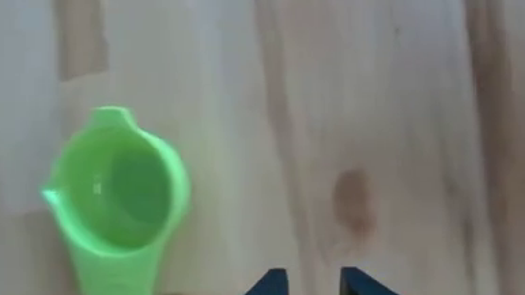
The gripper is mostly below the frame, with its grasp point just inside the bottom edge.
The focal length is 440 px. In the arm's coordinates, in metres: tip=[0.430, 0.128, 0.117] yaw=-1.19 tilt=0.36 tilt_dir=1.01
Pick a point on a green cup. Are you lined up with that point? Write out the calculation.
Green cup: pixel (114, 191)
Where the gripper would land: (347, 230)
Offset right in the image ≈ -0.124 m
Offset up in the image ≈ 0.019 m
Image right, in the arm's axes = (cos(yaw), sin(yaw)) = (cos(-1.19), sin(-1.19)) = (0.372, -0.928)
Image up, in the arm's axes = (-sin(yaw), cos(yaw)) = (0.928, 0.372)
Move = offset right × image right + offset up × image up = -0.124 × (0.372, -0.928) + 0.019 × (0.928, 0.372) = (-0.028, 0.122) m
New position = tip + move = (0.430, 0.128) + (-0.028, 0.122) = (0.402, 0.250) m
Distance to move = √((-0.028)² + 0.122²) = 0.125 m
Lined up (within 0.02 m)? 0.125 ≥ 0.02, so no
